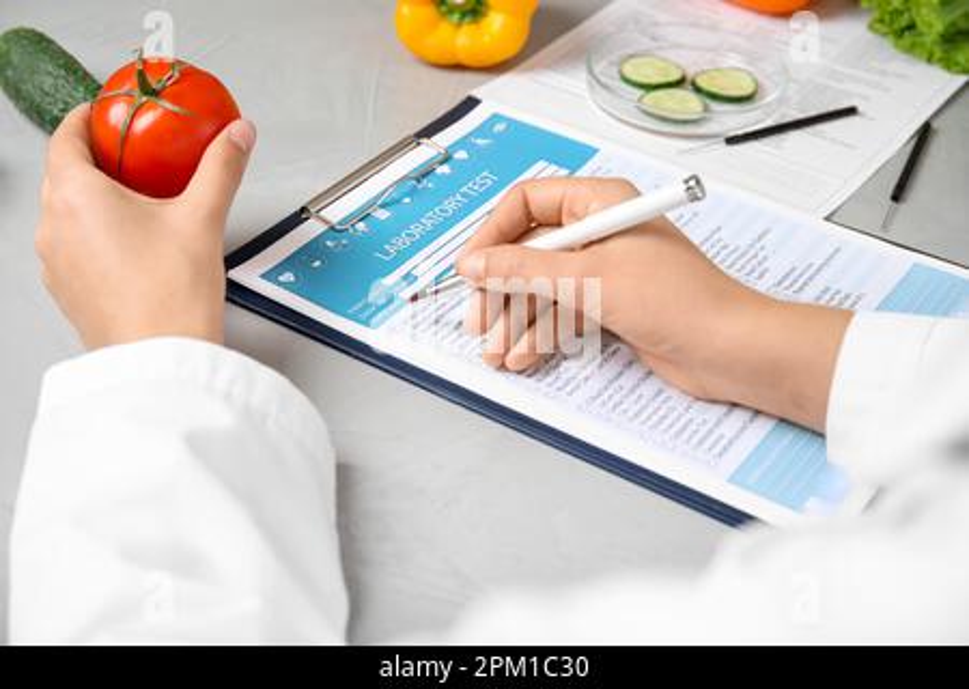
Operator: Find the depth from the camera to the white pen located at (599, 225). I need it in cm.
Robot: 82.8 cm
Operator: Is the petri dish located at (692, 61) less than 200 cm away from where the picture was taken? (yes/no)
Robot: yes
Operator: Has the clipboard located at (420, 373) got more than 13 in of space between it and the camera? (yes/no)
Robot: yes
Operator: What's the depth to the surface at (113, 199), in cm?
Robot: 82.7 cm
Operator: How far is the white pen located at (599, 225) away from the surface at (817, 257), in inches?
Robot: 5.4 in
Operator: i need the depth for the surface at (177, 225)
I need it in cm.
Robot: 83.3 cm
